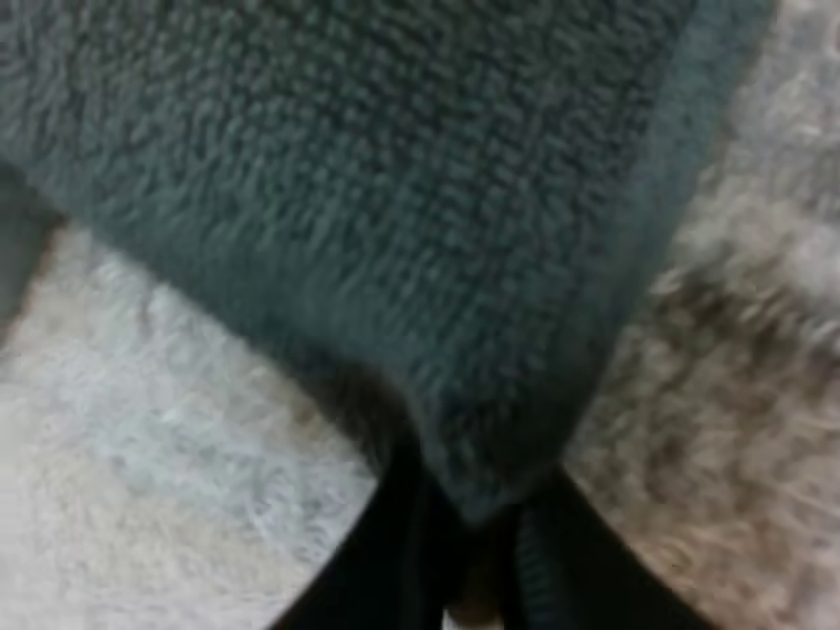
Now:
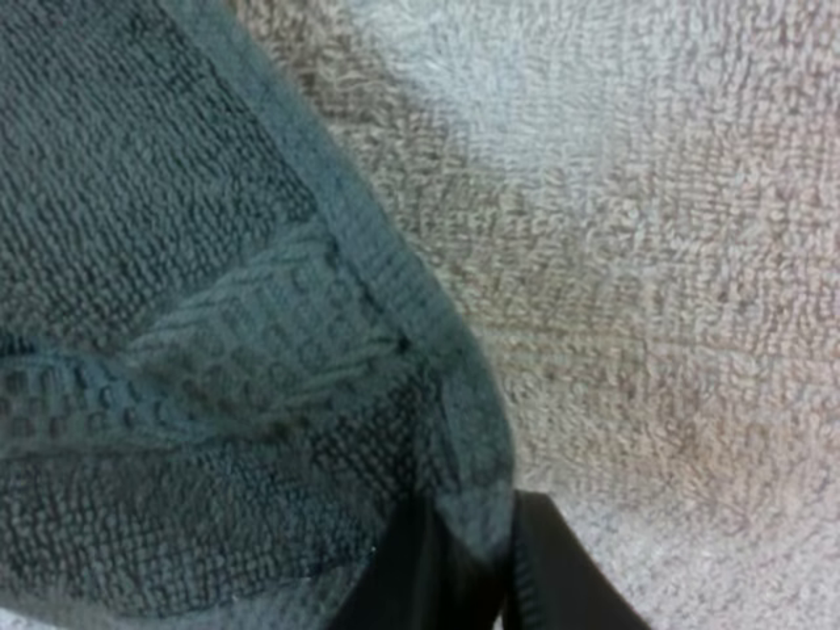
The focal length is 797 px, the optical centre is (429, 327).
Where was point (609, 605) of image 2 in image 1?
on the gripper
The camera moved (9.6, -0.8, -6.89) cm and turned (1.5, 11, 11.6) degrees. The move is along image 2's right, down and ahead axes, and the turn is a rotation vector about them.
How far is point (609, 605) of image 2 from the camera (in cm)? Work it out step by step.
Same point in image 1: it moves with the camera, so can't triangulate
Depth ≈ 6.8 cm
